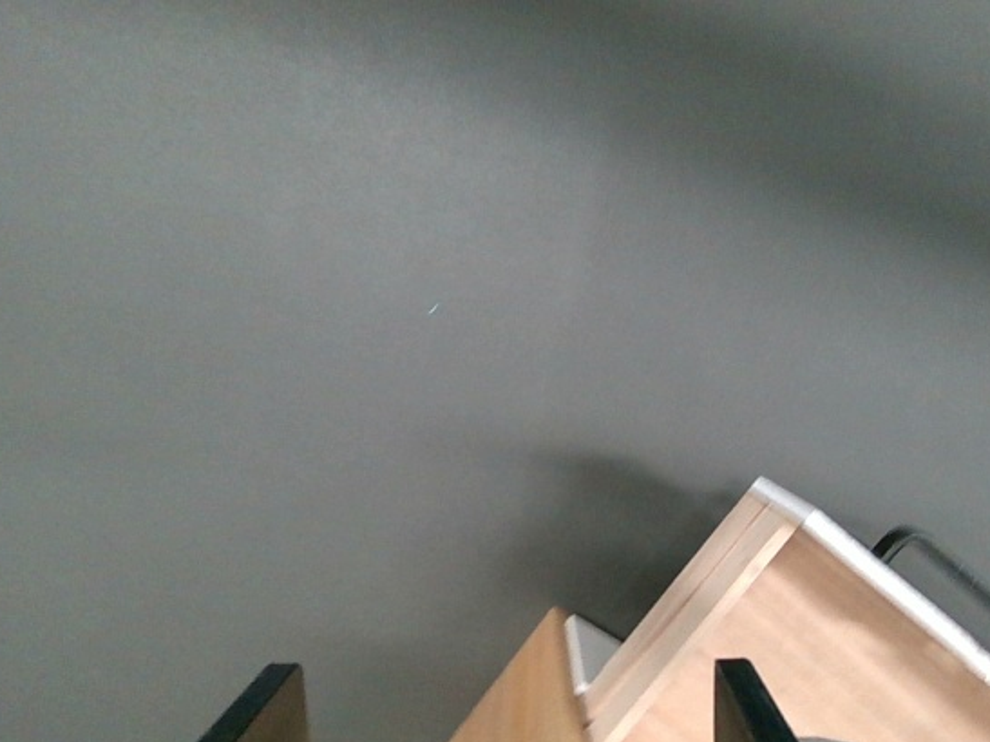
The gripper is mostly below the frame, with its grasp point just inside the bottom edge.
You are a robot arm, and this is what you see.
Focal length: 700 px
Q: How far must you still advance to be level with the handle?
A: Approximately 25.5cm
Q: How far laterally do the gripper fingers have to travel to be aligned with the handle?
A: Right 21.8cm
